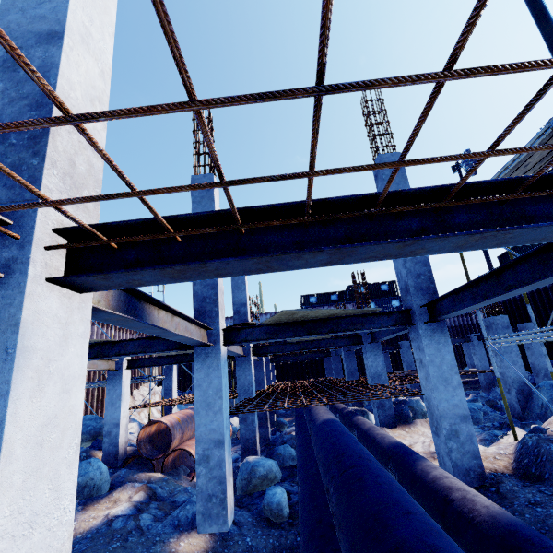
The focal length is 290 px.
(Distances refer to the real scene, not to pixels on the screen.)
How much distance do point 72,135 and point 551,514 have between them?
7.67 meters

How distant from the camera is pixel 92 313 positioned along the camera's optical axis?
2.84m

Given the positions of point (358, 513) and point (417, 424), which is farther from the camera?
point (417, 424)

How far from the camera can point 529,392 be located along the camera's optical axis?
34.1ft

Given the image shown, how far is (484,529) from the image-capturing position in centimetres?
277

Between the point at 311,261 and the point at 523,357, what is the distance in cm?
2444

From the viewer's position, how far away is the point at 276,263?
79.6 inches

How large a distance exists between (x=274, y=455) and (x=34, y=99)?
37.0ft

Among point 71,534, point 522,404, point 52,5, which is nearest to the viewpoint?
point 71,534

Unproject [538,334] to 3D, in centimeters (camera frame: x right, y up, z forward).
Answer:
(598, -132, 663)

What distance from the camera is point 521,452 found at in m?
5.92

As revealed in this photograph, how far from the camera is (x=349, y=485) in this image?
242cm

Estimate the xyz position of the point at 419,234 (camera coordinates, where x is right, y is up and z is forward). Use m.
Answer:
(1.00, 0.29, 2.05)

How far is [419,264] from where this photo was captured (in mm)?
6878

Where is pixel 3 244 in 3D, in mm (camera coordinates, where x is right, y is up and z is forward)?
(-1715, 197, 1876)

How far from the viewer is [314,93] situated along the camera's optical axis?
1050mm

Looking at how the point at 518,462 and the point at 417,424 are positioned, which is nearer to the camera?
the point at 518,462

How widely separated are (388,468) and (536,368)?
51.0ft

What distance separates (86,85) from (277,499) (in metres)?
8.55

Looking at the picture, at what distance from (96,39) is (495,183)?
3.73m

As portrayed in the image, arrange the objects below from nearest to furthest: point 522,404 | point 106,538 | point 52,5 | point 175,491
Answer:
point 52,5 → point 106,538 → point 175,491 → point 522,404

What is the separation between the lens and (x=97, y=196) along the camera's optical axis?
1.50 meters

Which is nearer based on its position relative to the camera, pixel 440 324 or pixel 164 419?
pixel 440 324
